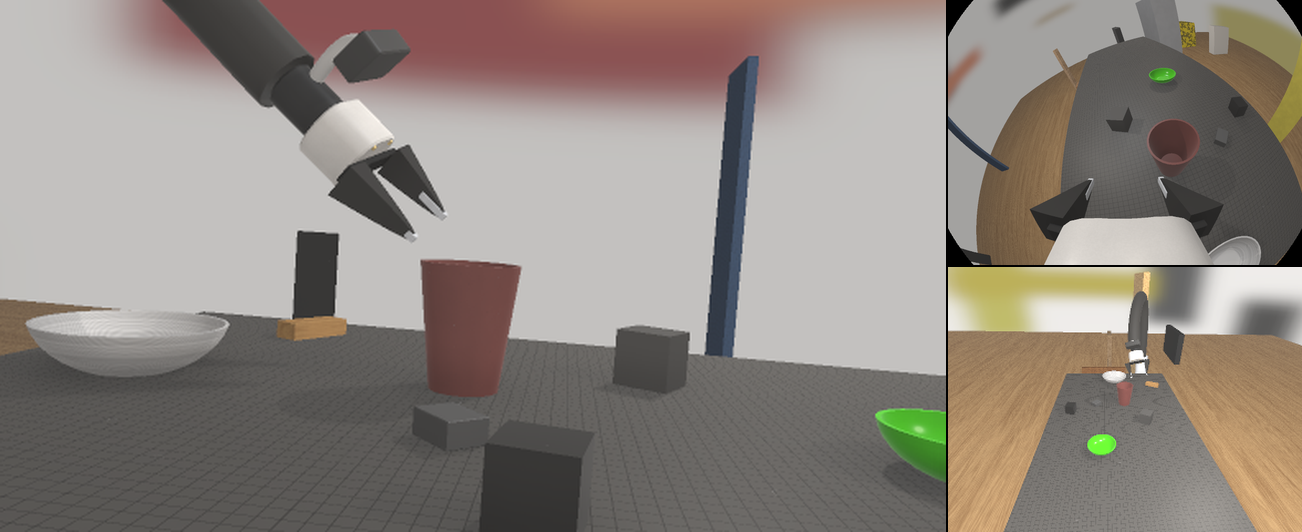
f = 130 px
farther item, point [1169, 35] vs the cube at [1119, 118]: Point [1169, 35]
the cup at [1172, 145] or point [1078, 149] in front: The cup at [1172, 145]
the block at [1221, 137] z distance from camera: 220 mm
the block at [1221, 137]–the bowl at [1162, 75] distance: 333 mm
